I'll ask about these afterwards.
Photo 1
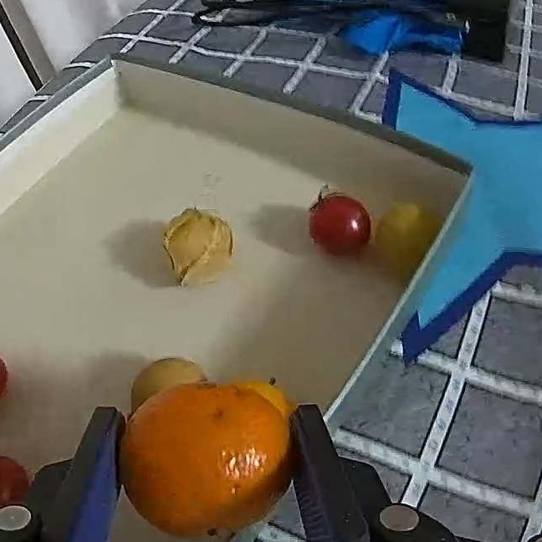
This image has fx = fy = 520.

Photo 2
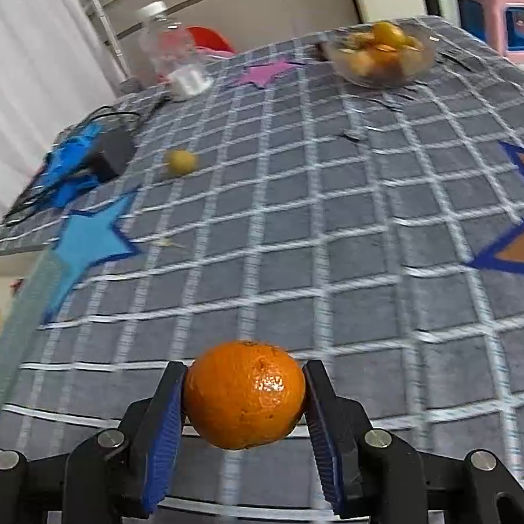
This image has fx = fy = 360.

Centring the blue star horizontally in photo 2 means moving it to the right.
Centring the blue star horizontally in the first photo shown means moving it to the left.
